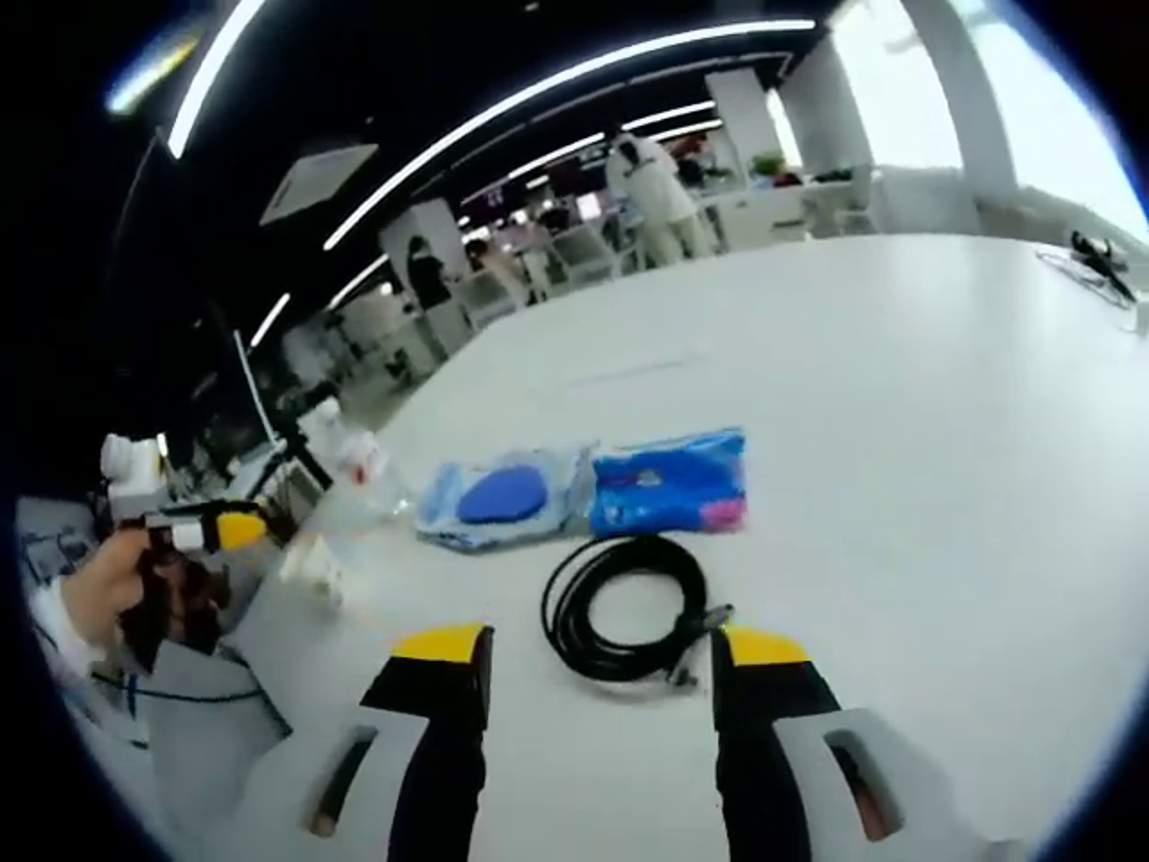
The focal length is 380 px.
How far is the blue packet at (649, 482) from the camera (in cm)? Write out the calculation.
True span ≈ 12.2 cm
Edge pixels: (595, 485), (742, 478)
Span in pixels = √((742 - 595)² + (485 - 478)²) = 147 px
Distance = focal length · true span / span in pixels = 380 · 12.2 / 147 = 31.5 cm
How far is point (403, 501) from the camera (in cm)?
46.3
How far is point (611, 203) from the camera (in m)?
2.86
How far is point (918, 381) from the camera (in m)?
0.28
